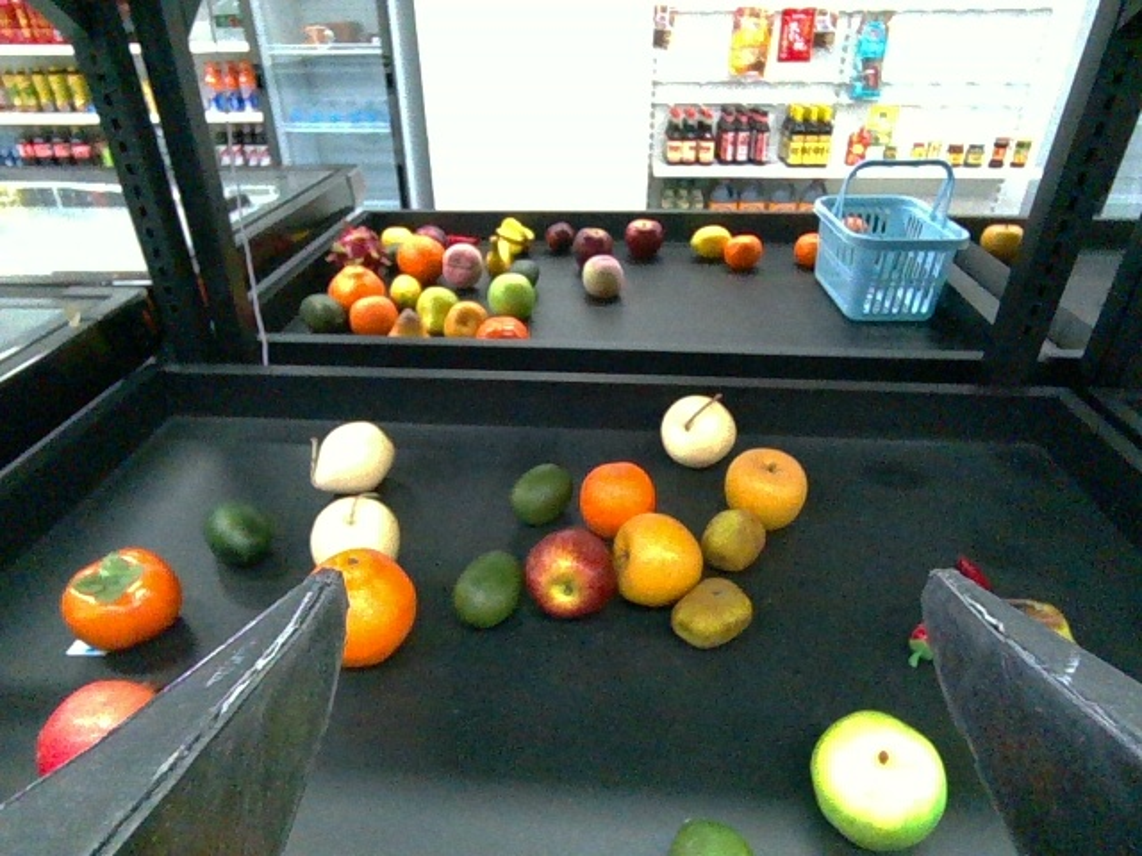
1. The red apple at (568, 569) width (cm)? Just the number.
7.9
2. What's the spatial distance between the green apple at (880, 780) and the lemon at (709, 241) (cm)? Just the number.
128.5
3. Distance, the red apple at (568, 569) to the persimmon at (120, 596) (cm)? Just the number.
38.0
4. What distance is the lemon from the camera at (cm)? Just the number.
156.6
